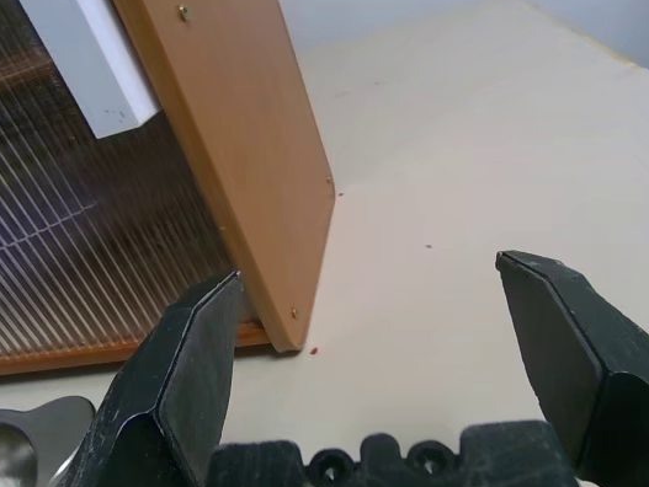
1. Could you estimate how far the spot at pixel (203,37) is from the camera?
6.9 inches
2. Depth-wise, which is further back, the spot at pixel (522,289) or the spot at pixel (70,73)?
the spot at pixel (70,73)
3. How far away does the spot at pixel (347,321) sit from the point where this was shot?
8.6 inches
